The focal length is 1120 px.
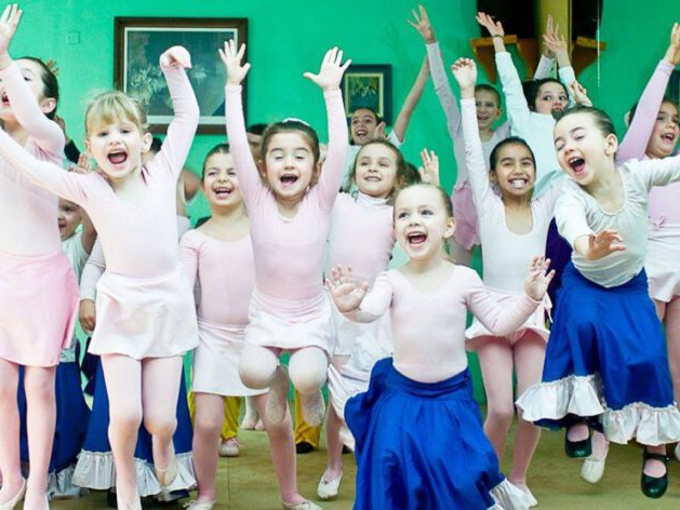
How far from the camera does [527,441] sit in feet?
12.2

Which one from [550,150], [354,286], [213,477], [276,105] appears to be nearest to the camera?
[354,286]

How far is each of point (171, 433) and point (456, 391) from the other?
84cm

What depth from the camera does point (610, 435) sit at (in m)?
3.19

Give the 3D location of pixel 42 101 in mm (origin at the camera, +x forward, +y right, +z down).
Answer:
(3511, -935, -485)

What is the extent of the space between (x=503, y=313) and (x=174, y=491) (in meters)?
1.28

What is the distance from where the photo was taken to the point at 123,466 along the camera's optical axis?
325 cm

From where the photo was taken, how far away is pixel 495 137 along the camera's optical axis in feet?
16.4

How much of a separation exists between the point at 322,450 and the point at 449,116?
154 centimetres

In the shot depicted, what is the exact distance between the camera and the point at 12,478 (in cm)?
332

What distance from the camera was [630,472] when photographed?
13.9ft

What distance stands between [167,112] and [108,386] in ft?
8.72

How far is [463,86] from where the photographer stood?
3.86m

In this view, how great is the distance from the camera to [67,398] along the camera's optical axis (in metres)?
3.80

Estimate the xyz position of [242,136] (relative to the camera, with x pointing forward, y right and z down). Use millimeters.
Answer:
(3405, -296, -361)

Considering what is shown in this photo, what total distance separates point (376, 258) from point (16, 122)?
1257 millimetres

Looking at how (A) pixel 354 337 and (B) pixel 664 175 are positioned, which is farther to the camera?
(A) pixel 354 337

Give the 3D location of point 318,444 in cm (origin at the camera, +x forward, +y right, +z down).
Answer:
(472, -9, 80)

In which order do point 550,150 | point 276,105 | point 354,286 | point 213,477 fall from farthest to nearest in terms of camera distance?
point 276,105 → point 550,150 → point 213,477 → point 354,286

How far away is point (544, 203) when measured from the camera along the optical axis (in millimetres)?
3797

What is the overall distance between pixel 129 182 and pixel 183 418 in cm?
93

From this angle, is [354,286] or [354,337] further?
[354,337]

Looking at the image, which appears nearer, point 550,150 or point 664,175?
point 664,175
